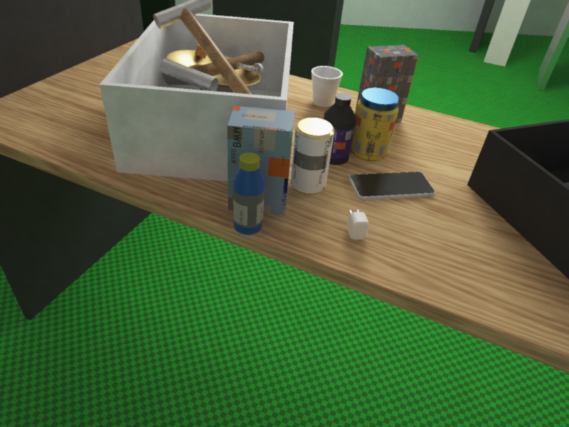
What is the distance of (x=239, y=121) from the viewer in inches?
26.95

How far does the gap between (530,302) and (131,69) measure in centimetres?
77.3

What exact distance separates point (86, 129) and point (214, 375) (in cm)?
71.2

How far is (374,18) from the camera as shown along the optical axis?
3.641 meters

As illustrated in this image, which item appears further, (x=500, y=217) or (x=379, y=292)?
(x=500, y=217)

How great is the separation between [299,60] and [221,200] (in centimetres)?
157.9

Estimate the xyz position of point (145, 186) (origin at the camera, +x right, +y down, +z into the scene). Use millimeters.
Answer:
(-247, -47, 809)

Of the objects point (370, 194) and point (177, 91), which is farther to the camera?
point (370, 194)

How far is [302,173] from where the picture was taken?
31.36 inches

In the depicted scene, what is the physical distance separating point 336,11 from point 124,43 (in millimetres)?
1054

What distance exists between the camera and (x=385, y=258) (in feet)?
2.335

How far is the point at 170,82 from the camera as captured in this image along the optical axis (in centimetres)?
103.9

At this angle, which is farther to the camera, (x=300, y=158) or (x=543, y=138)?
(x=543, y=138)

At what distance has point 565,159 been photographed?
93.0 cm

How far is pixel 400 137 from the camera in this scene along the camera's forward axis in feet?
3.310

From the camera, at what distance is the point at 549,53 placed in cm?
292.3

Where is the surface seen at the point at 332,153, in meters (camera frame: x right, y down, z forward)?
(0.094, -0.117, 0.890)
